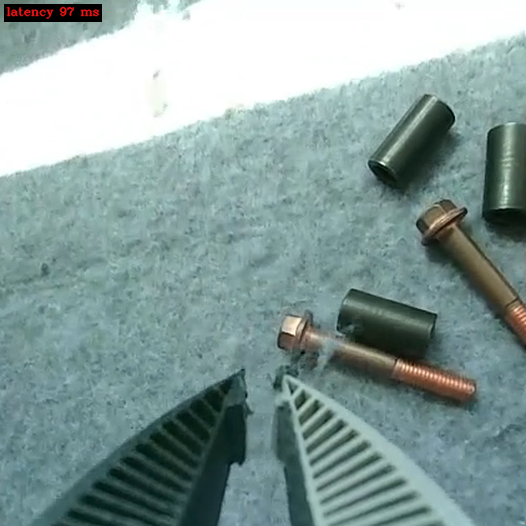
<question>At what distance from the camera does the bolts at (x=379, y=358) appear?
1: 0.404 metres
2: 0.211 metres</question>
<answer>2: 0.211 metres</answer>
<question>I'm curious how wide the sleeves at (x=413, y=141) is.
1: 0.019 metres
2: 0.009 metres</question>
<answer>1: 0.019 metres</answer>
